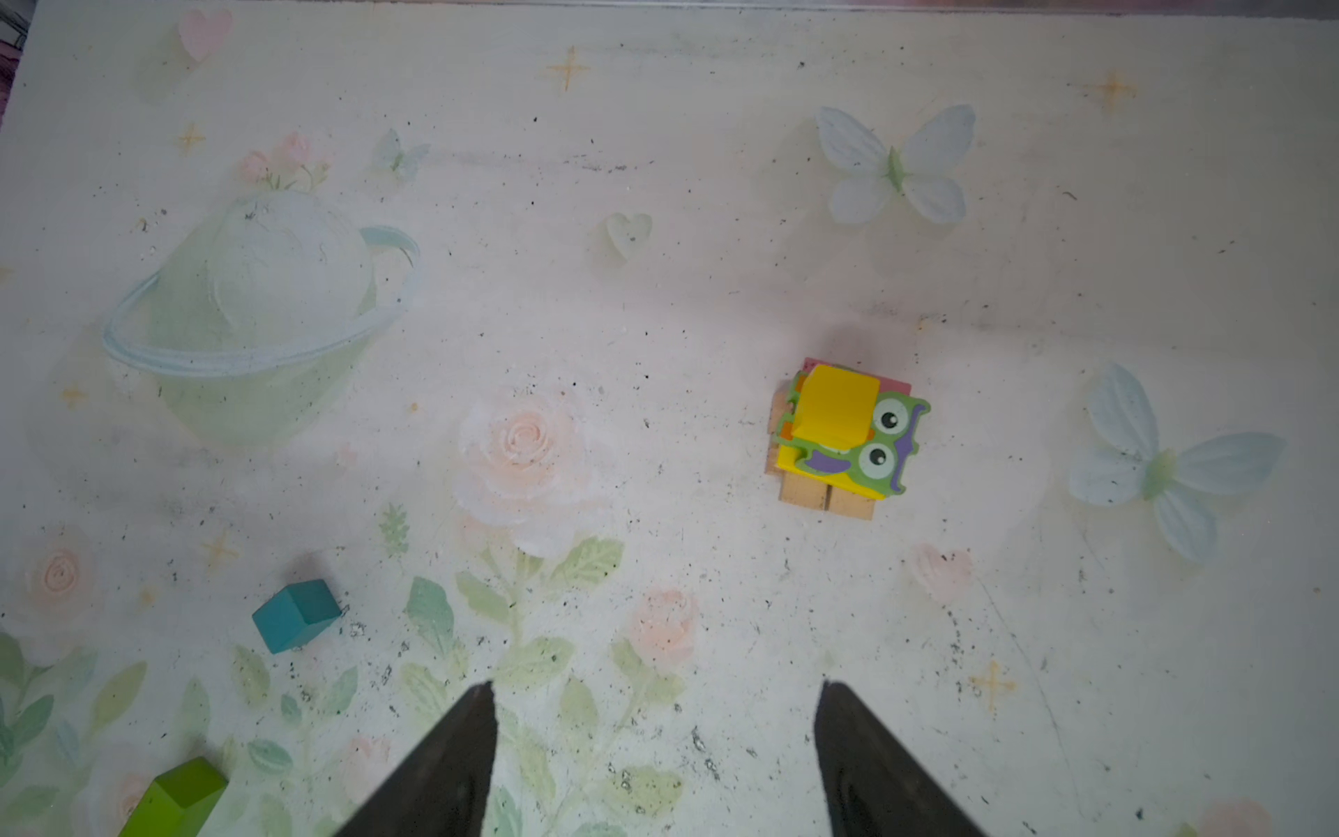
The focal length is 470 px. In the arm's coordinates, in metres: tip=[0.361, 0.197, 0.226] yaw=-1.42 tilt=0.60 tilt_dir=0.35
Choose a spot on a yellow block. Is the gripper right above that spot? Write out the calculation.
Yellow block: pixel (834, 411)
Where the gripper would land: (696, 567)
Gap right in the image: about 0.068 m
Gap up in the image: about 0.078 m
Image right, in the arm's axes = (cos(yaw), sin(yaw)) = (cos(-1.42), sin(-1.42)) = (0.150, -0.989)
Image up, in the arm's axes = (-sin(yaw), cos(yaw)) = (0.989, 0.150)
Move = gap right * image right + gap up * image up = 0.068 * (0.150, -0.989) + 0.078 * (0.989, 0.150) = (0.087, -0.056) m
Target = tip + move = (0.361, 0.197) + (0.087, -0.056) = (0.448, 0.141) m
Distance to move = sqrt(0.087^2 + (-0.056)^2) = 0.103 m
Lined up (within 0.02 m)? 0.103 >= 0.02, so no
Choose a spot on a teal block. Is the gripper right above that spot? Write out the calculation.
Teal block: pixel (300, 612)
Where the gripper would land: (696, 567)
Gap right in the image: about -0.256 m
Gap up in the image: about -0.026 m
Image right, in the arm's axes = (cos(yaw), sin(yaw)) = (cos(-1.42), sin(-1.42)) = (0.150, -0.989)
Image up, in the arm's axes = (-sin(yaw), cos(yaw)) = (0.989, 0.150)
Move = gap right * image right + gap up * image up = -0.256 * (0.150, -0.989) + (-0.026) * (0.989, 0.150) = (-0.064, 0.249) m
Target = tip + move = (0.361, 0.197) + (-0.064, 0.249) = (0.297, 0.446) m
Distance to move = sqrt((-0.064)^2 + 0.249^2) = 0.257 m
Lined up (within 0.02 m)? 0.257 >= 0.02, so no
